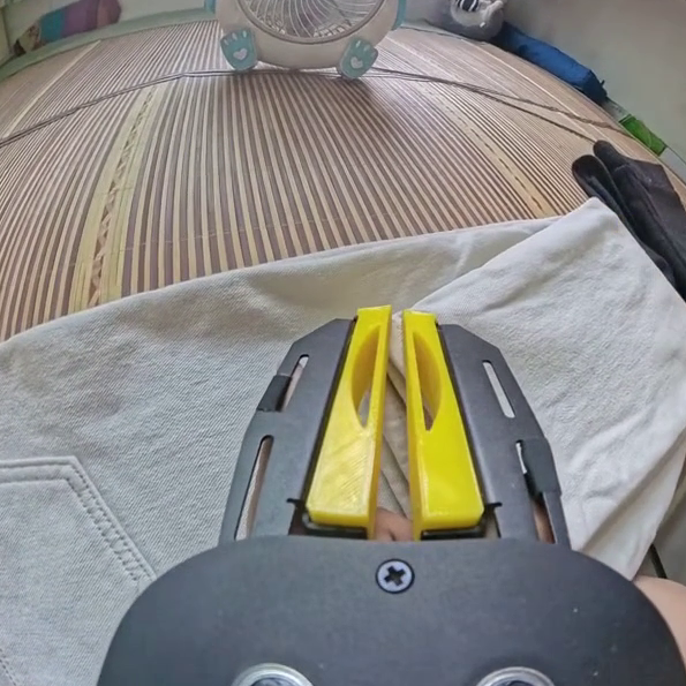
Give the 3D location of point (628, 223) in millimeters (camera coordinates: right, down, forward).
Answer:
(399, -172, 320)

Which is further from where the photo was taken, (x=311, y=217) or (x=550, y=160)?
(x=550, y=160)

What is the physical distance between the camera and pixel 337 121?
1.179 feet

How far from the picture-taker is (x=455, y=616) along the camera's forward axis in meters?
0.04

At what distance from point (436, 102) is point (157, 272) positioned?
507 mm

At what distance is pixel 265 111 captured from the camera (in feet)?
1.15

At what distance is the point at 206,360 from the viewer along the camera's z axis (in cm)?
17.9

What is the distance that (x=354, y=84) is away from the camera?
443 mm

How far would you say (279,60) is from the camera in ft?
1.34

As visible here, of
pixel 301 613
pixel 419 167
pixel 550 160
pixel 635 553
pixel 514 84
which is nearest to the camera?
pixel 301 613

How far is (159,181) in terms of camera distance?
0.27 meters

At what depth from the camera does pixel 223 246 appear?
241 mm

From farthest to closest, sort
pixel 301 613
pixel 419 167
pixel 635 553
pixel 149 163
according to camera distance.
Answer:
pixel 419 167, pixel 149 163, pixel 635 553, pixel 301 613

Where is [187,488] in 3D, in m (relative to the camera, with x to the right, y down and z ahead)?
(-0.083, 0.074, 0.151)

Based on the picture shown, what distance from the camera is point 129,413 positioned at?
0.16 meters

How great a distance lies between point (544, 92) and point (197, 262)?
3.639 ft

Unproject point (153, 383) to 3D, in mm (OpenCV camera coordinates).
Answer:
(-106, 22, 167)

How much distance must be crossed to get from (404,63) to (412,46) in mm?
266

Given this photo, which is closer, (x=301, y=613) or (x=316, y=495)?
(x=301, y=613)

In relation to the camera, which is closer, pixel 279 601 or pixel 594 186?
pixel 279 601

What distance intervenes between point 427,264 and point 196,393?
0.17m

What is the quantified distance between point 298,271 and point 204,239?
10.2 cm

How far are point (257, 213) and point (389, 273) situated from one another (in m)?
0.13
